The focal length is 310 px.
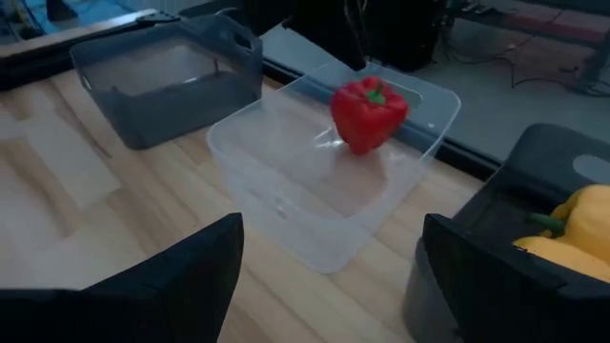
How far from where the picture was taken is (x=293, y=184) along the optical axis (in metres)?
0.314

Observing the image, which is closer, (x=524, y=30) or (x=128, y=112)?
(x=128, y=112)

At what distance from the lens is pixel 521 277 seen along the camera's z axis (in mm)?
65

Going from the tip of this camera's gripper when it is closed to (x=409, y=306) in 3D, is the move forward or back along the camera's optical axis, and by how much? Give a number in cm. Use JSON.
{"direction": "forward", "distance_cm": 9.2}

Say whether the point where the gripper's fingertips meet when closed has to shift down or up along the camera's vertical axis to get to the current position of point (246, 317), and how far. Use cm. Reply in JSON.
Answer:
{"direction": "down", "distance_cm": 8.5}

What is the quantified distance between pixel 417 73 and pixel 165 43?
2.047 meters

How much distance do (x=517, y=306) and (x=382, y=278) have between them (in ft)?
0.608

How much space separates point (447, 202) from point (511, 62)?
2.551 metres

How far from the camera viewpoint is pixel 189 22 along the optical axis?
42.8cm

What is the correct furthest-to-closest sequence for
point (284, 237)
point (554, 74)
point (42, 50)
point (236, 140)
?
point (554, 74), point (42, 50), point (236, 140), point (284, 237)

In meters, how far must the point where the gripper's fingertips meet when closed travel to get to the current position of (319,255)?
0.155

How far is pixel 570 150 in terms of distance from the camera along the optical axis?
0.245m

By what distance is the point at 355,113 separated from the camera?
0.295 metres

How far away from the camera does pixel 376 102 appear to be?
0.961 ft

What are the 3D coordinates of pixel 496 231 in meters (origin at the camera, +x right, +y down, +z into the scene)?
(0.165, 0.050, 0.270)

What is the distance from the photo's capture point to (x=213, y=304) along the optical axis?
0.081 m

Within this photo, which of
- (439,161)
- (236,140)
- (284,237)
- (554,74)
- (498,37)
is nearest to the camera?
(284,237)

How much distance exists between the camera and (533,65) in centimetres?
224.3

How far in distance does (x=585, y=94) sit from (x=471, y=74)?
0.687 meters

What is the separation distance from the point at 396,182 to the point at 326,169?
0.242 feet

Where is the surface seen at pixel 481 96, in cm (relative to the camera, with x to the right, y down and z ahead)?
(109.4, -48.6, 194.4)

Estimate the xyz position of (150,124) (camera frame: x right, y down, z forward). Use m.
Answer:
(-0.172, -0.054, 0.335)

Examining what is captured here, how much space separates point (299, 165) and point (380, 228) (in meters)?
0.110

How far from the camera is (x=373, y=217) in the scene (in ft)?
0.927

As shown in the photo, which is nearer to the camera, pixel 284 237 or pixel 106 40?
pixel 284 237

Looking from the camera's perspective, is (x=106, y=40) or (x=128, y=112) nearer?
(x=128, y=112)

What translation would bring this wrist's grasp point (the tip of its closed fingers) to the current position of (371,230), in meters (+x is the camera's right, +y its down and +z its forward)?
(0.045, 0.031, 0.164)
